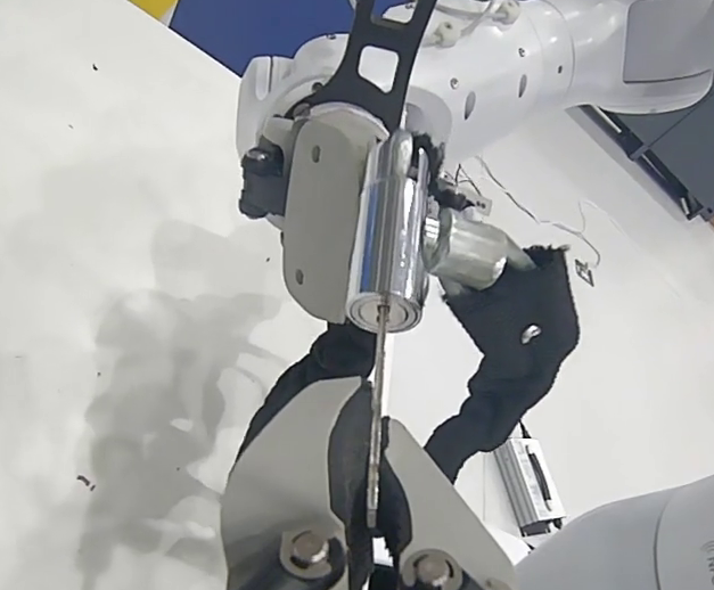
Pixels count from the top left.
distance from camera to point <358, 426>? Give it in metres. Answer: 0.120 m
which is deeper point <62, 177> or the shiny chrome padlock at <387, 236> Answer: point <62, 177>
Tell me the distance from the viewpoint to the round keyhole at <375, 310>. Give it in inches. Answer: 5.5 in
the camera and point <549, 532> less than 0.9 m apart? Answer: nope
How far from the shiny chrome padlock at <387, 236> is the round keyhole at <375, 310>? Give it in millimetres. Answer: 18 mm
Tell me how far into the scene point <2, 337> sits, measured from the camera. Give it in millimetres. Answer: 347 mm
